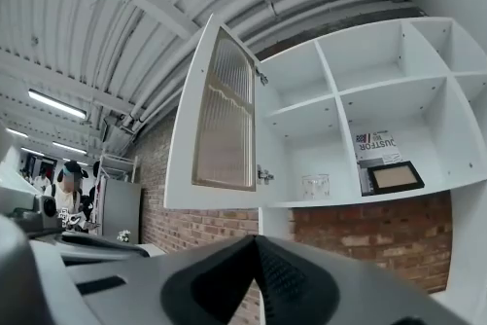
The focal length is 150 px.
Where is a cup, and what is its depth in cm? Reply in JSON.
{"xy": [316, 186], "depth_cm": 60.5}
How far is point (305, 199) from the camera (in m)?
0.620
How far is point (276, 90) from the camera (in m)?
0.762
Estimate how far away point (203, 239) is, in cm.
102.2
